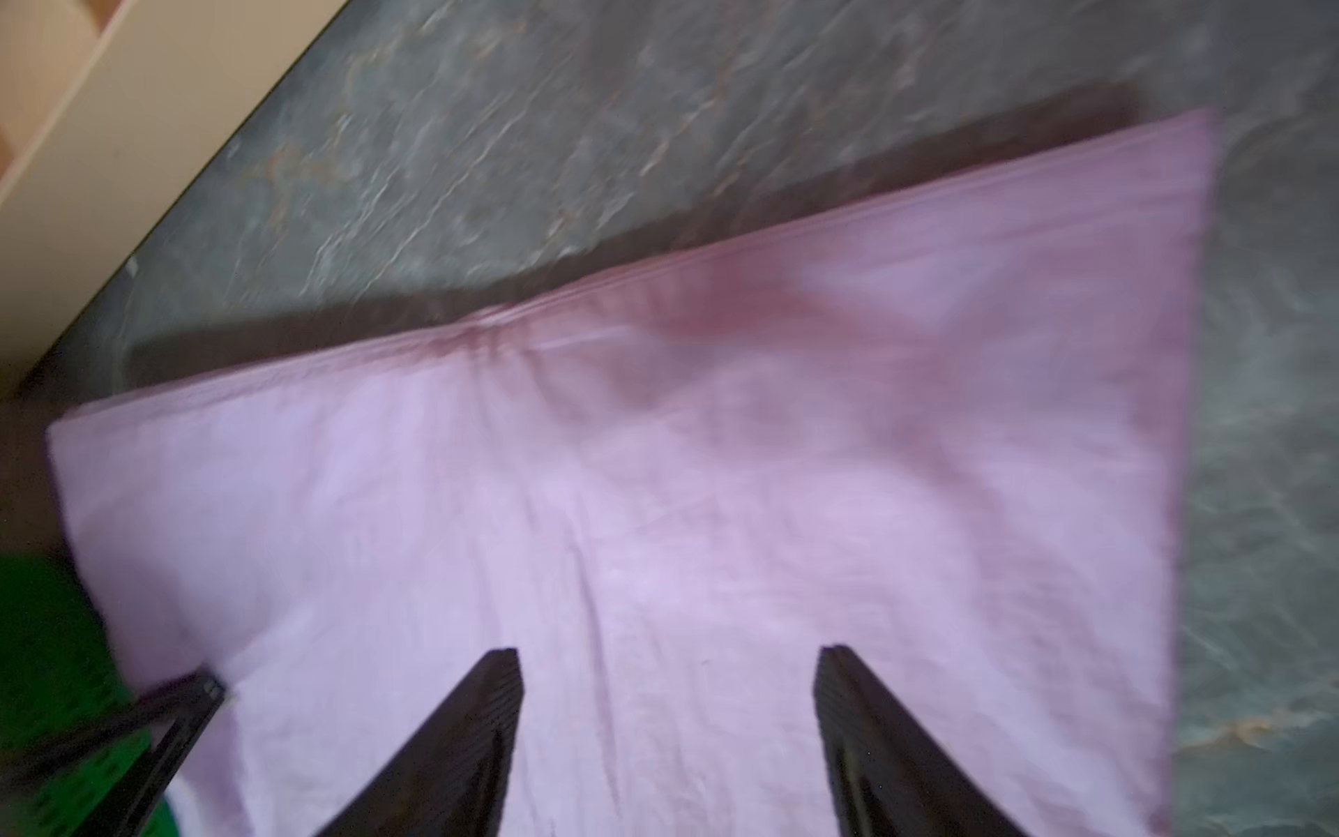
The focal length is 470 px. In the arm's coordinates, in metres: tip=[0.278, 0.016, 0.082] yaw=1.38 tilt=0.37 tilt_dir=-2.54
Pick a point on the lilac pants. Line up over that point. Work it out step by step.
Lilac pants: at (652, 451)
Spot straight below the gripper: (712, 544)
Error right in the picture ≈ -0.021 m
Error up in the picture ≈ 0.026 m
Picture right, in the arm's axes = (cos(yaw), sin(yaw)) = (cos(1.38), sin(1.38)) = (0.190, 0.982)
Picture up, in the arm's axes = (-sin(yaw), cos(yaw)) = (-0.982, 0.190)
Move = error right × picture right + error up × picture up = -0.021 × (0.190, 0.982) + 0.026 × (-0.982, 0.190) = (-0.030, -0.016) m
Target = tip + move = (0.278, 0.016) + (-0.030, -0.016) = (0.248, 0.000) m
Distance to move = √((-0.030)² + (-0.016)²) = 0.034 m
Lined up to begin with (within 0.02 m)? 0.034 ≥ 0.02, so no
